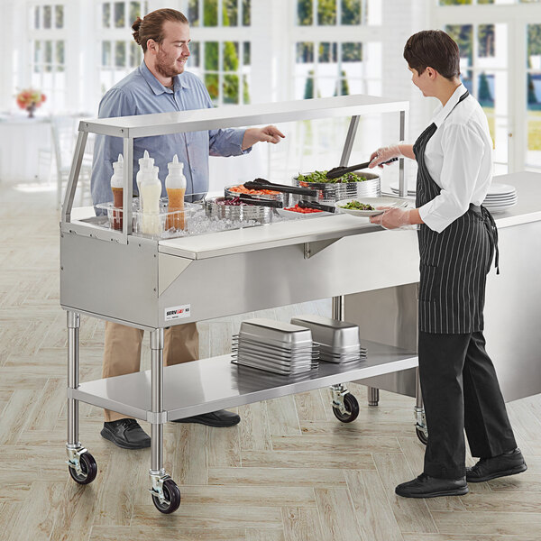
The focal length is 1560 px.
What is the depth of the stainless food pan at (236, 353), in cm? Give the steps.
Opposite edges: (232, 353), (319, 353)
True size ≈ 32.0 cm
Apparent size = 319 - 232 = 87 px
Depth = focal length * true size / apparent size = 1560 * 32.0 / 87 = 573.8 cm
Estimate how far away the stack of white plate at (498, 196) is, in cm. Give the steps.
Opposite edges: (483, 202), (517, 201)
True size ≈ 13.1 cm
Apparent size = sqrt((517 - 483)^2 + (202 - 201)^2) = 34 px
Depth = focal length * true size / apparent size = 1560 * 13.1 / 34 = 601.1 cm
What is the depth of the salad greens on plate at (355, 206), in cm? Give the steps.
Opposite edges: (340, 206), (374, 208)
True size ≈ 11.6 cm
Apparent size = sqrt((374 - 340)^2 + (208 - 206)^2) = 34 px
Depth = focal length * true size / apparent size = 1560 * 11.6 / 34 = 532.2 cm
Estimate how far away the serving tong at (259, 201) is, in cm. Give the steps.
Opposite edges: (236, 198), (283, 205)
True size ≈ 16.5 cm
Apparent size = sqrt((283 - 236)^2 + (205 - 198)^2) = 48 px
Depth = focal length * true size / apparent size = 1560 * 16.5 / 48 = 536.2 cm
